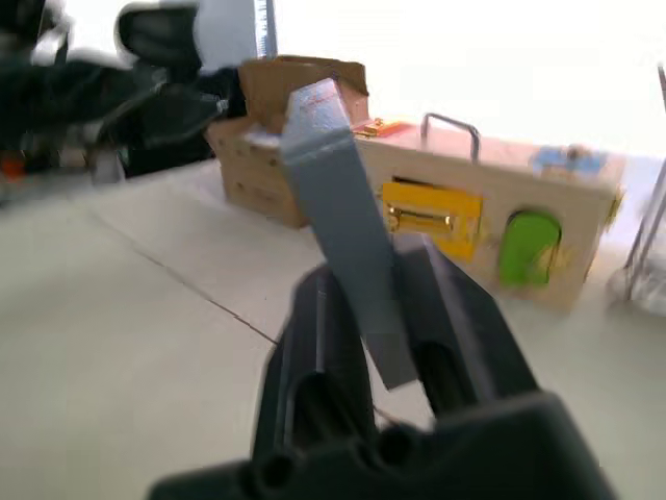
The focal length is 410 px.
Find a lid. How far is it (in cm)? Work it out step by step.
Pixel: (334, 204)
Edges: (321, 246), (384, 225)
Span in the image = √((384 − 321)² + (246 − 225)²) = 66 px
Physical span ≈ 1.4 cm
Depth = focal length × physical span ÷ span in the image = 410 × 1.4 ÷ 66 = 8.7 cm
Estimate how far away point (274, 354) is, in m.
0.07
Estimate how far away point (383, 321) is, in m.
0.09
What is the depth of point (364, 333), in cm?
9.0
